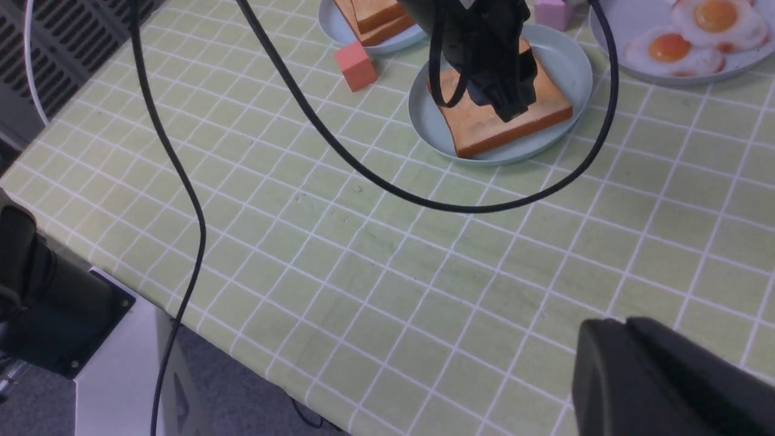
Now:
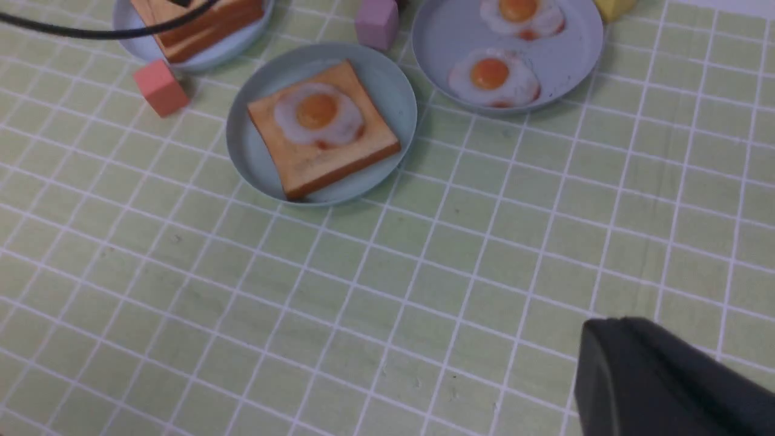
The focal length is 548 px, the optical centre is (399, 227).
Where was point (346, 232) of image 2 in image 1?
[512, 189]
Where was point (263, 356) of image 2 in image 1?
[428, 291]
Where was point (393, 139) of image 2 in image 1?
[565, 107]
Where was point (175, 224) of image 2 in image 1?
[358, 177]
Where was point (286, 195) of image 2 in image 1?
[457, 153]
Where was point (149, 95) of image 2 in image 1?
[345, 72]
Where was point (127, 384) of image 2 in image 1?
[308, 304]
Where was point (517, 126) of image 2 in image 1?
[698, 96]
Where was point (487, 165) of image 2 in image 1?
[662, 132]
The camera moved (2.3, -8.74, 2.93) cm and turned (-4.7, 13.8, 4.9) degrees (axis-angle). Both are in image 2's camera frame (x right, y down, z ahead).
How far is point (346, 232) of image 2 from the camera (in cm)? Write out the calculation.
Same point in image 1: (512, 189)
Lens distortion: small
Without the rotation = (512, 189) rotated by (4.7, -13.8, -4.9) degrees = (373, 141)
Shift in y = 141 - 232 = -91 px
Pixels from centre = 141 - 227 = -86 px
Depth = (focal length · move down - pixels from centre · move ahead) / shift = (548 · (-8.74) - (-86) · 2.93) / (-91) = (-4789.52 - (-251.98)) / (-91) = -4537.54 / (-91) = 49.9 cm
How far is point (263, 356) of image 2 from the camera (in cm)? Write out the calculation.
Same point in image 1: (428, 291)
Lens distortion: small
Without the rotation = (428, 291) rotated by (4.7, -13.8, -4.9) degrees = (299, 249)
Shift in y = 249 - 356 = -107 px
Pixels from centre = 249 - 227 = 22 px
Depth = (focal length · move down - pixels from centre · move ahead) / shift = (548 · (-8.74) - 22 · 2.93) / (-107) = (-4789.52 - 64.46) / (-107) = -4853.98 / (-107) = 45.4 cm
